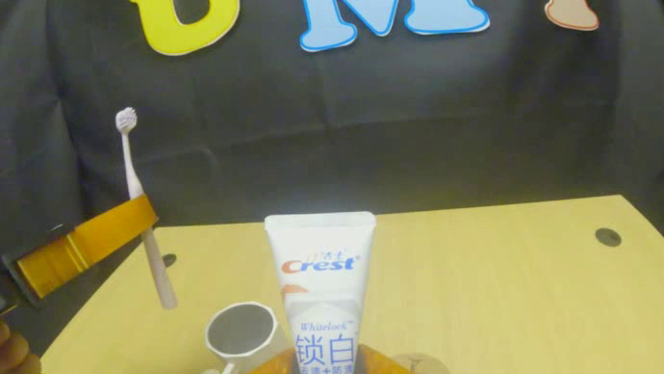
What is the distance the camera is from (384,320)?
343mm

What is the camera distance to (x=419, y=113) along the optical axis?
21.50 inches

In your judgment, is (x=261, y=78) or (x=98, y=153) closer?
(x=261, y=78)

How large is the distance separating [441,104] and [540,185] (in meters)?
0.282

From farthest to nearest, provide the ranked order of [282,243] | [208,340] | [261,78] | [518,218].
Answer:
[261,78] > [518,218] > [208,340] > [282,243]

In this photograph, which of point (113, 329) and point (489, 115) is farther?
point (489, 115)

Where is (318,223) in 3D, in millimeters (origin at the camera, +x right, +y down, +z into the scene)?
(-5, 14, 104)

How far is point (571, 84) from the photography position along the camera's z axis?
0.430 metres

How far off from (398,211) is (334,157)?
0.187 meters

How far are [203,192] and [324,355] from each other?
0.705 m

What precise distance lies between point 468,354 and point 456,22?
570 mm

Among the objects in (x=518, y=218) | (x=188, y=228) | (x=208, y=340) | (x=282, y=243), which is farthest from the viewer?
(x=188, y=228)

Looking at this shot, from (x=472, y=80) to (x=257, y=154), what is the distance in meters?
0.474

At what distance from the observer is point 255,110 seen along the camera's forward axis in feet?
2.044

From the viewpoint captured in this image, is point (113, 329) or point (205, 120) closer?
point (113, 329)

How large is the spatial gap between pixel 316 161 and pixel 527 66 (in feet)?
1.579

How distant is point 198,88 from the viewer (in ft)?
2.034

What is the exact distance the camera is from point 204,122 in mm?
653

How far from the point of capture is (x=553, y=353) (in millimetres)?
229

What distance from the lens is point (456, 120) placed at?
0.531 meters

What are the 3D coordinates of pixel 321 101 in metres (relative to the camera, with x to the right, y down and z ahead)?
(-0.019, -0.191, 0.587)

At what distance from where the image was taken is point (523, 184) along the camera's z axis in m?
0.546

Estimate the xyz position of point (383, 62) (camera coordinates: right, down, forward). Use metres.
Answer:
(0.095, -0.262, 0.523)
